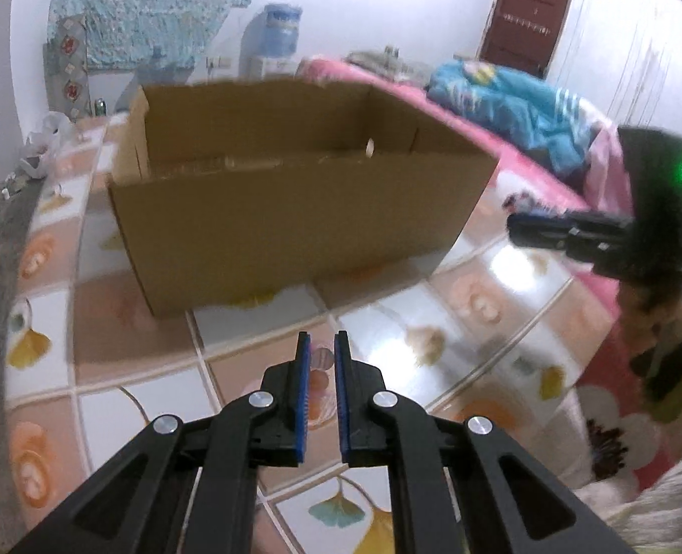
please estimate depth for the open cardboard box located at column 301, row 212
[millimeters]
180 mm.
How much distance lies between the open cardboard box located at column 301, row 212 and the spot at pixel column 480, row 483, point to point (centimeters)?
16.4 cm.
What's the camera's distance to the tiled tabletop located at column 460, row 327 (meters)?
0.248 m.
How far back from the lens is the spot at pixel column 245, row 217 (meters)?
0.164 m.
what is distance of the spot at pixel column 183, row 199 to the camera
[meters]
0.135 m.
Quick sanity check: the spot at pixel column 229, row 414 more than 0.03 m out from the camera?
Yep.
